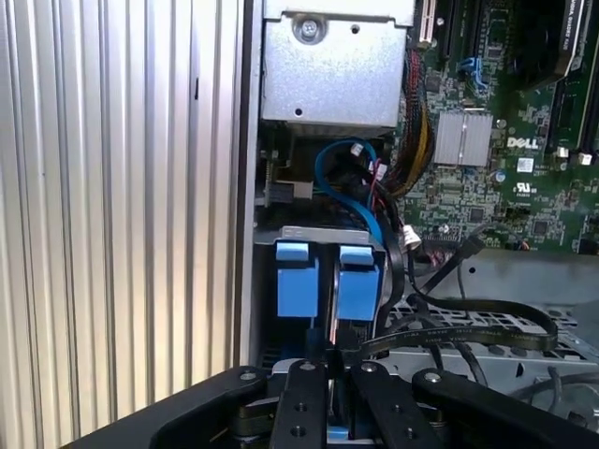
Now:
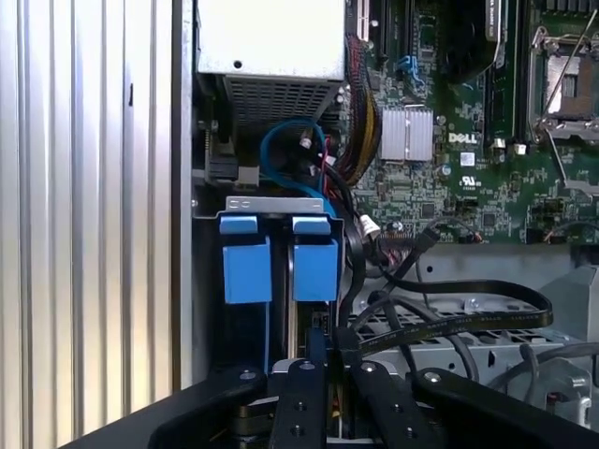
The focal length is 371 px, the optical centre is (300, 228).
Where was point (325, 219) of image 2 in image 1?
[369, 250]
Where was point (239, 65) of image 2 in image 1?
[299, 112]
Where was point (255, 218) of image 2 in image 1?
[306, 246]
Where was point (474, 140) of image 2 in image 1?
[534, 145]
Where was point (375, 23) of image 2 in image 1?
[441, 22]
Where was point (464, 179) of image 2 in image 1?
[519, 185]
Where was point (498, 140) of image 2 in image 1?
[561, 149]
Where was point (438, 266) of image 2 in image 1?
[481, 268]
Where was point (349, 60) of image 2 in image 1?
[408, 77]
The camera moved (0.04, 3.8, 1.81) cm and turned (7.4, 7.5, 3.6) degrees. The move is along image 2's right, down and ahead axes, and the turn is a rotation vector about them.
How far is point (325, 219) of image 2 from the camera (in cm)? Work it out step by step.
Same point in image 1: (369, 250)
Lens distortion: small
Corrected for the turn = (369, 250) rotated by (-7.4, -7.5, -3.6) degrees = (323, 295)
Parallax in y = 295 − 219 = 76 px
Pixels from centre = 295 − 228 = 67 px
Depth = (focal length × move down − pixels from centre × move ahead) ÷ parallax = (371 × 3.8 − 67 × 1.81) ÷ 76 = (1409.8 − 121.27) ÷ 76 = 1288.53 ÷ 76 = 17.0 cm
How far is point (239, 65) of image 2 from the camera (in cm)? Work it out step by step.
Same point in image 1: (299, 112)
Lens distortion: small
Corrected for the turn = (299, 112) rotated by (-7.4, -7.5, -3.6) degrees = (245, 164)
Parallax in y = 164 − 65 = 99 px
Pixels from centre = 164 − 228 = -64 px
Depth = (focal length × move down − pixels from centre × move ahead) ÷ parallax = (371 × 3.8 − (-64) × 1.81) ÷ 99 = (1409.8 − (-115.84)) ÷ 99 = 1525.64 ÷ 99 = 15.4 cm
